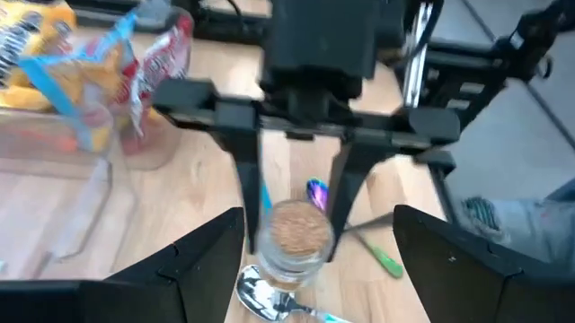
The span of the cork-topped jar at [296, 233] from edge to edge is 4 centimetres.
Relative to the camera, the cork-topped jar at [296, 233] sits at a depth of 15 centimetres.
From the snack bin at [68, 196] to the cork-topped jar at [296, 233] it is 27 centimetres.
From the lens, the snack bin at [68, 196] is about 29 centimetres away.
